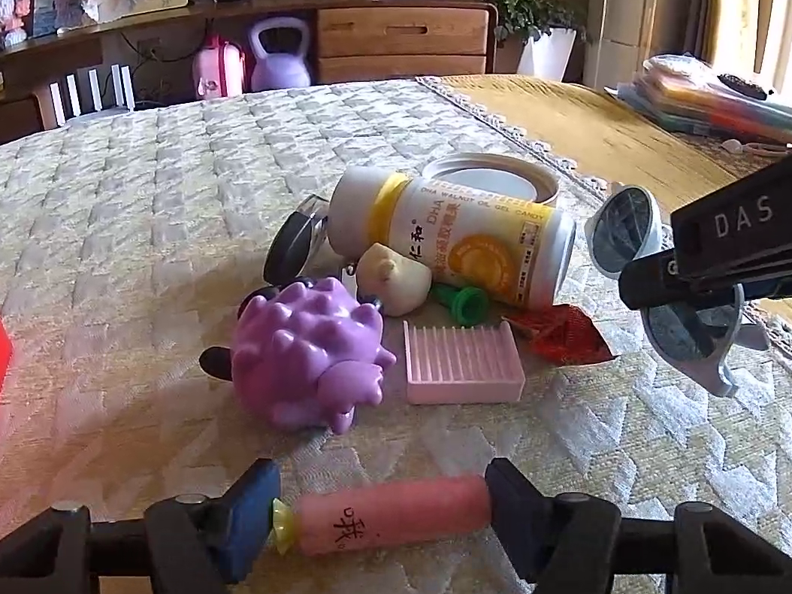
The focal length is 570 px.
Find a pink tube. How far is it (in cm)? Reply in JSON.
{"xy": [402, 512], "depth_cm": 14.4}
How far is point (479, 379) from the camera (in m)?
0.20
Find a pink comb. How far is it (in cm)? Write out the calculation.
Pixel: (448, 362)
Edges: (406, 363), (521, 363)
Size in pixels = 521 − 406 = 115 px
Actual size ≈ 4.3 cm
Distance = focal length × actual size ÷ size in pixels = 570 × 4.3 ÷ 115 = 21.3 cm
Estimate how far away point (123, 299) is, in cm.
25.0
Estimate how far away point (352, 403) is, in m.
0.17
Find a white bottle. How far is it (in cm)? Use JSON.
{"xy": [510, 247], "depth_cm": 21.9}
